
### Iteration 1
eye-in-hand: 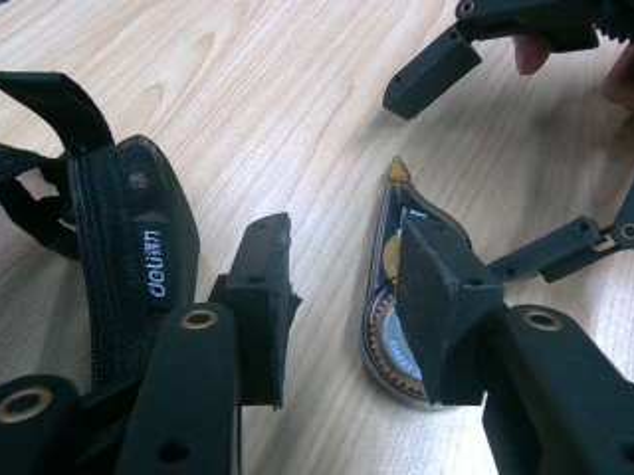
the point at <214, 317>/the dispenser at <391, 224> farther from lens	the dispenser at <391, 224>
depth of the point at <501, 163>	20.2 cm
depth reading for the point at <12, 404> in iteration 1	5.5 cm

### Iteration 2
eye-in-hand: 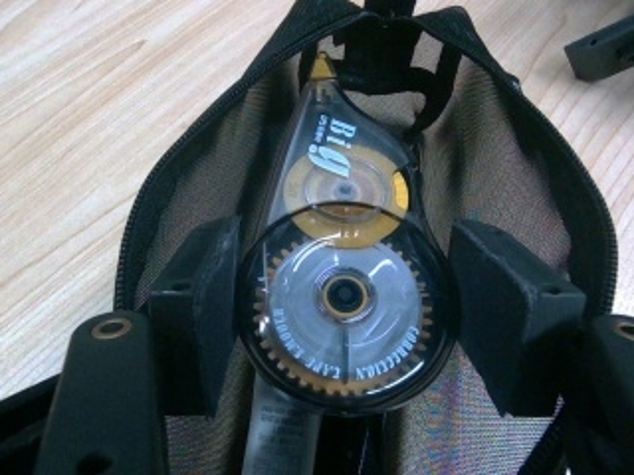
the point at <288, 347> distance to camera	8.9 cm
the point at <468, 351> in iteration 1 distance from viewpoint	7.9 cm
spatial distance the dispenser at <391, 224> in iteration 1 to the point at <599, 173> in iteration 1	10.4 cm
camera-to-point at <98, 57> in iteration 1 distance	24.4 cm
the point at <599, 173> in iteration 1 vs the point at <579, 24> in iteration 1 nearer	the point at <579, 24> in iteration 1
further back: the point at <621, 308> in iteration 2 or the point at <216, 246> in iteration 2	the point at <621, 308> in iteration 2
